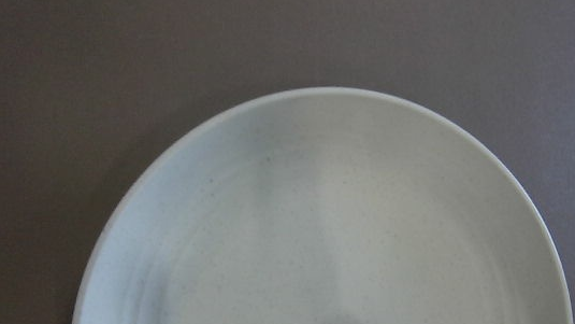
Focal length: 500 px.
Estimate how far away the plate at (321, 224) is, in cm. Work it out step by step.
Physical size ≈ 19.3 cm
Edge pixels: (85, 274), (562, 274)
Size in the image = 562 − 85 = 477 px
Distance = focal length × physical size / size in the image = 500 × 19.3 / 477 = 20.2 cm
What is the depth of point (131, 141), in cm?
21.1
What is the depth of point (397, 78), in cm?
24.0
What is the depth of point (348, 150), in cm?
22.3
